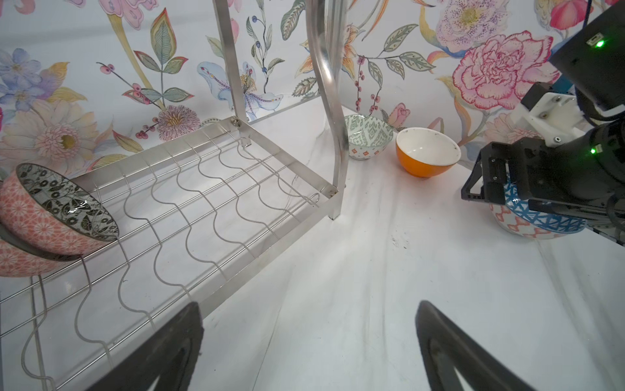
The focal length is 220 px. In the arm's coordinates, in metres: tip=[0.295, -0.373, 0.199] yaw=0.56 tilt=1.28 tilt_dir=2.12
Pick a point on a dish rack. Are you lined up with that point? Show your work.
Dish rack: at (211, 201)
Spot straight below the gripper: (302, 384)
Offset right in the picture ≈ -0.162 m
Offset up in the picture ≈ 0.227 m
Picture right, in the arm's axes = (cos(yaw), sin(yaw)) = (cos(0.56), sin(0.56)) = (0.847, 0.531)
Picture up, in the arm's axes = (-sin(yaw), cos(yaw)) = (-0.531, 0.847)
Move = offset right * picture right + offset up * picture up = -0.162 * (0.847, 0.531) + 0.227 * (-0.531, 0.847) = (-0.258, 0.106) m
New position = tip + move = (0.295, -0.373) + (-0.258, 0.106) = (0.037, -0.267) m
Length of the move = sqrt((-0.258)^2 + 0.106^2) = 0.279 m
Lined up (within 0.02 m)? 0.279 >= 0.02, so no
